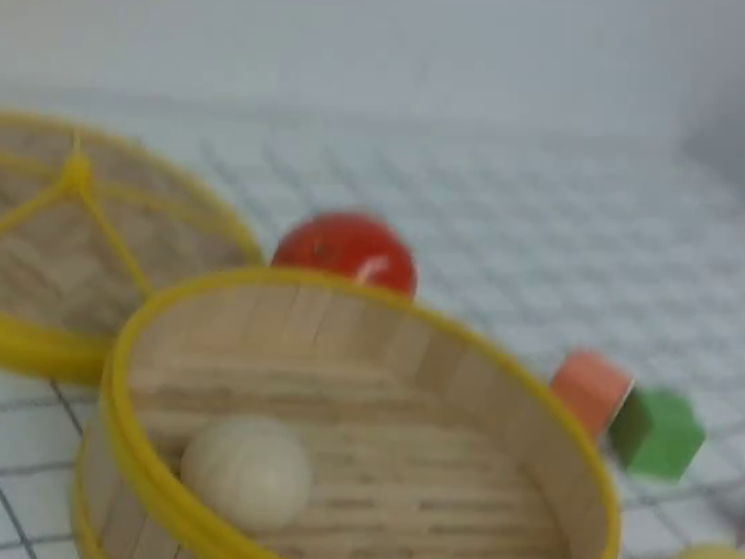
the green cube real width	4.6 cm.
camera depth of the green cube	64.4 cm.
